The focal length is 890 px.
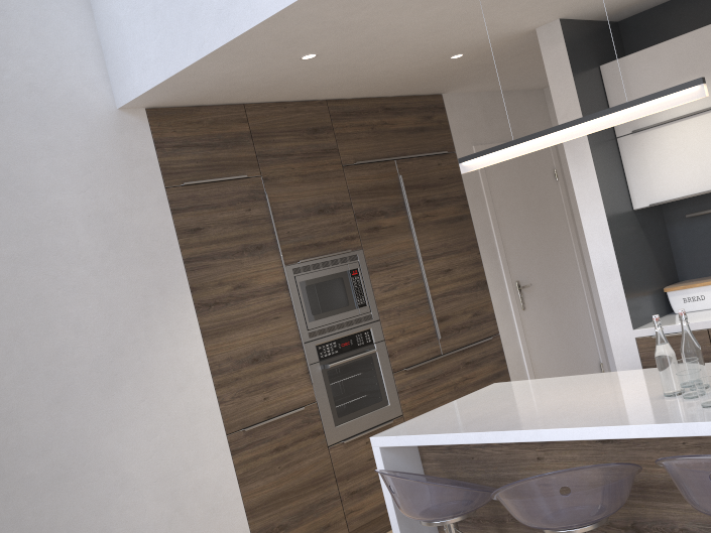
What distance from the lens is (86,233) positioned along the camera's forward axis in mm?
4111

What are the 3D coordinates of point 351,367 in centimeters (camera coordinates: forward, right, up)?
(1155, -5, -130)

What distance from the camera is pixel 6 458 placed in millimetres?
3712

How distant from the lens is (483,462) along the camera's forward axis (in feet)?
10.8

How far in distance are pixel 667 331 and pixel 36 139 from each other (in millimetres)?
3121

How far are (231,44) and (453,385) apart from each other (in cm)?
274

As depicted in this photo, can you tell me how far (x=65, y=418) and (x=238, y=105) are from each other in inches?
73.6

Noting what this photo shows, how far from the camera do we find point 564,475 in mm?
2549

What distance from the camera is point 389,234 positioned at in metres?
5.41

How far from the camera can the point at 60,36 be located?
4.19 metres

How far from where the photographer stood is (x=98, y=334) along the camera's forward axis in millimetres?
4068

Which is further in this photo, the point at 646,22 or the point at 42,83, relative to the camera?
the point at 646,22

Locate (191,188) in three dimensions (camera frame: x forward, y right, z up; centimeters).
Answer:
(452, -82, 39)

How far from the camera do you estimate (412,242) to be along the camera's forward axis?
5529 mm

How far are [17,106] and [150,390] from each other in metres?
1.39

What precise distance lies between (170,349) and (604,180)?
7.70ft

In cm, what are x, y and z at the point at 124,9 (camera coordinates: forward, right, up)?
(413, -104, 116)

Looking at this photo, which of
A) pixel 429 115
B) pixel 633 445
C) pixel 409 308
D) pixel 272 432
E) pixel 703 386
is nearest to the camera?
pixel 703 386

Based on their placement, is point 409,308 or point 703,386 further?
point 409,308

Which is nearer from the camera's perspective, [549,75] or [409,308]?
[549,75]

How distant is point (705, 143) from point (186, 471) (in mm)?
3000

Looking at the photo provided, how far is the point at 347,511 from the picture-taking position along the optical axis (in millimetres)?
4837

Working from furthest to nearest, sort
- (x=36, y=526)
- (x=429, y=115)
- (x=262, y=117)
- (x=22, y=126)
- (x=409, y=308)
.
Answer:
(x=429, y=115) > (x=409, y=308) > (x=262, y=117) > (x=22, y=126) > (x=36, y=526)
